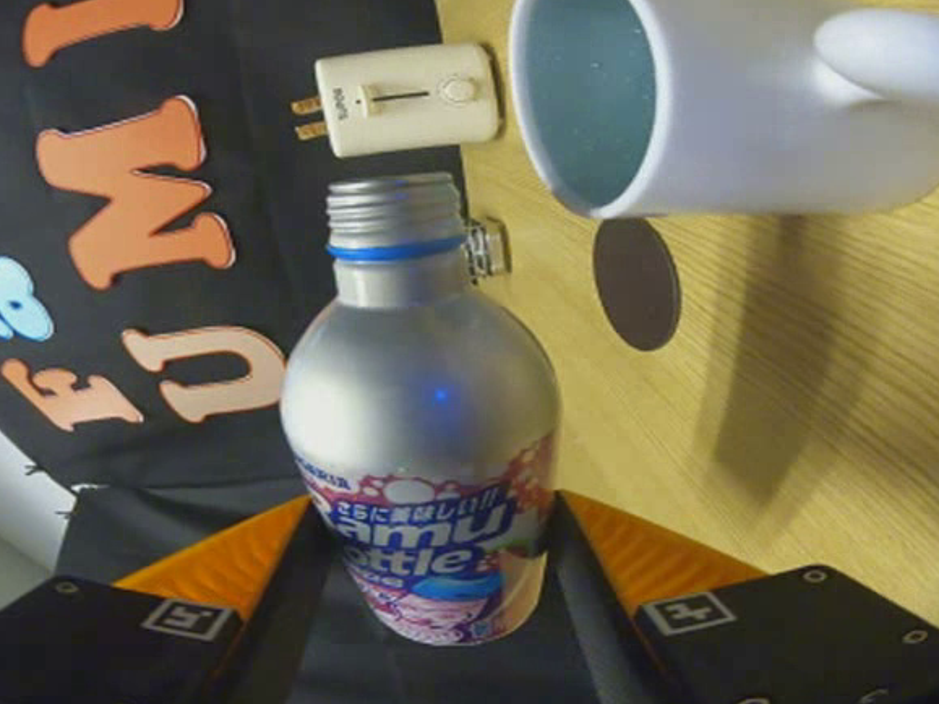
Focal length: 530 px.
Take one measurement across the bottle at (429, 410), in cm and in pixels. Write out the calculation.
Real size ~ 6.2 cm
Edge pixels: (281, 410), (558, 410)
Size in the image = 558 - 281 = 277 px
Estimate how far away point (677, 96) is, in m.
0.08
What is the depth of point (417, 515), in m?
0.11
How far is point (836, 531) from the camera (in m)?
0.15
